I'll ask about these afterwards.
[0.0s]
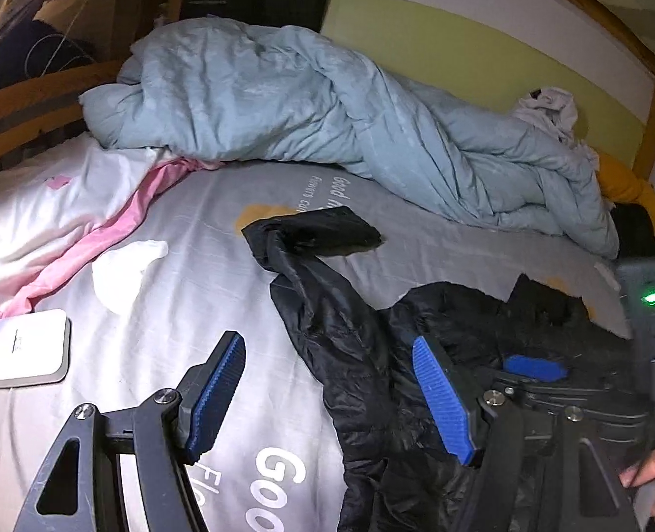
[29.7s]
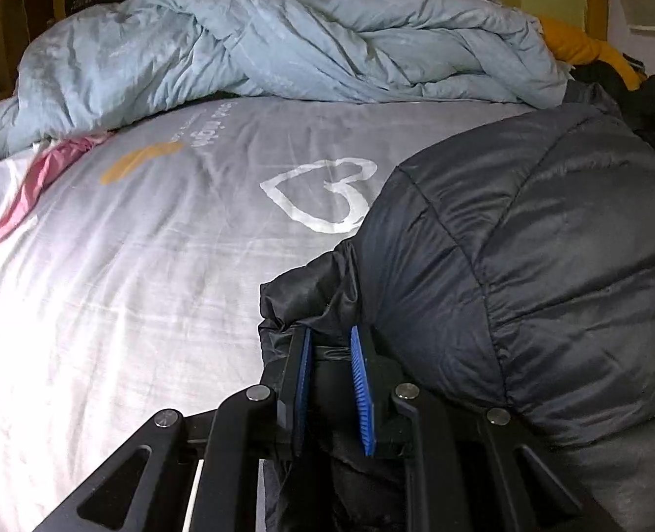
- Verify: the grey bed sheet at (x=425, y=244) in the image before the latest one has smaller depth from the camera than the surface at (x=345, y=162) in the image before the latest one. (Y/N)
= Y
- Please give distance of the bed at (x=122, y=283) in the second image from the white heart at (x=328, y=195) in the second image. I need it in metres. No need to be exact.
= 0.19
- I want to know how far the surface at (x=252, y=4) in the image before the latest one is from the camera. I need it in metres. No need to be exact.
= 0.67
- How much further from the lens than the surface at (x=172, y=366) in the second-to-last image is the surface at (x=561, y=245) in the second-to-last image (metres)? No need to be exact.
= 0.41
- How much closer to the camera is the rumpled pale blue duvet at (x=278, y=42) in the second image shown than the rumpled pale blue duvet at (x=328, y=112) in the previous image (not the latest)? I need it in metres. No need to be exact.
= 0.17
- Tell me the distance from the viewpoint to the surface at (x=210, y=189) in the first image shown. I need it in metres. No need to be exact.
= 0.53
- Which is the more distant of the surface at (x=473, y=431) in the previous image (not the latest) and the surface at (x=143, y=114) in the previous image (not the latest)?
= surface at (x=143, y=114) in the previous image (not the latest)
